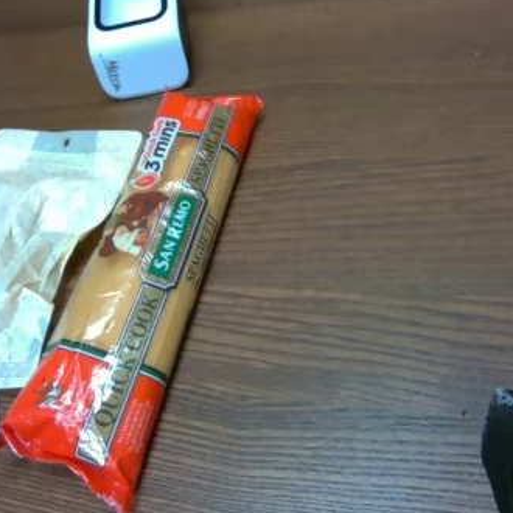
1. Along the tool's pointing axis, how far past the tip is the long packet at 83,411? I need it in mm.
129
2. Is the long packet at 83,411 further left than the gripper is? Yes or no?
yes
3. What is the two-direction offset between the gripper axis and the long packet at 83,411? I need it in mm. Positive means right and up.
-82, -125
